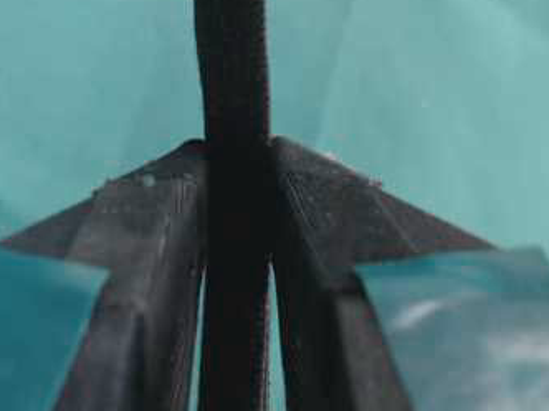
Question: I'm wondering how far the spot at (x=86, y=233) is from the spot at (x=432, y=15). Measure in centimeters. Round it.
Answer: About 50 cm

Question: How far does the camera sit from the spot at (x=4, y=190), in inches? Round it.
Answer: About 14 in

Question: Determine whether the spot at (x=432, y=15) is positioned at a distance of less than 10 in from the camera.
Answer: No

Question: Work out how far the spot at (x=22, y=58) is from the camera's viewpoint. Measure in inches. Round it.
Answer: About 16 in

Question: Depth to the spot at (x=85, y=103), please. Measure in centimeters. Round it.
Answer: About 40 cm

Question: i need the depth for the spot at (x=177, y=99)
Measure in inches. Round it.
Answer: About 17 in

